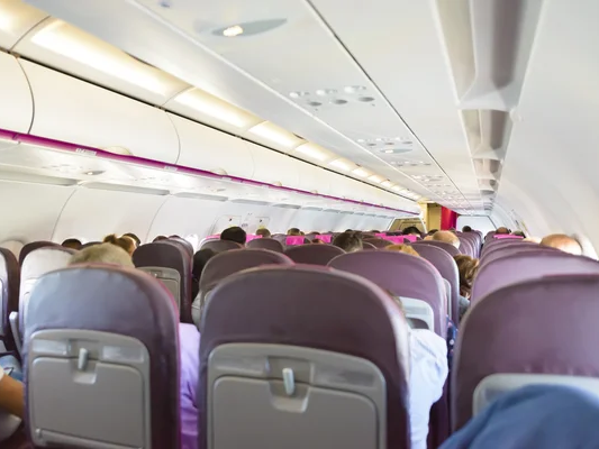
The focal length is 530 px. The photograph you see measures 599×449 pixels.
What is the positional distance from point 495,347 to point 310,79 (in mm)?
3271

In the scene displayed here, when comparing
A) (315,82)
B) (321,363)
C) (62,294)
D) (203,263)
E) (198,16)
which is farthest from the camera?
(203,263)

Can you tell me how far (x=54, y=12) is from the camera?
3.04 metres

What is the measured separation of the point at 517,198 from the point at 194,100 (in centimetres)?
970

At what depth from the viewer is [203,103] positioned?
7088mm

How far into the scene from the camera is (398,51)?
360 cm

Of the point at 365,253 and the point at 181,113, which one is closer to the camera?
the point at 365,253

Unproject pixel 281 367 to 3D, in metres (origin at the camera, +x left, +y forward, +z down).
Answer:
(0.06, 1.78, 0.48)

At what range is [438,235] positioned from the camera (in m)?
8.12

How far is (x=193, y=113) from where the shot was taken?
7.26 meters

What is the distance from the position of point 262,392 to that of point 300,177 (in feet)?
32.3

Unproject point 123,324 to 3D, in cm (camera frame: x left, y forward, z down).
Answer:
(66, 198, 37)

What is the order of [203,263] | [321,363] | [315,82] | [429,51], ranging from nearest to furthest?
1. [321,363]
2. [429,51]
3. [315,82]
4. [203,263]

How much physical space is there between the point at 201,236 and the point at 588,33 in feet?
35.2

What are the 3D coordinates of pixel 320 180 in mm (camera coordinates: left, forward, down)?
(-514, 12895, -1071)

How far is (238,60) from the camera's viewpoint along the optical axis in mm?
3864

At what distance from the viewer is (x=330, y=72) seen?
13.6ft

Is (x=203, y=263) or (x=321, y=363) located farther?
(x=203, y=263)

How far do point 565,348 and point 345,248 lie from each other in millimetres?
3852

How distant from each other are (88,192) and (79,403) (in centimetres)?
643

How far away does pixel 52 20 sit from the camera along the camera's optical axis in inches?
175

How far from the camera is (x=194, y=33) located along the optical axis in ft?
10.8
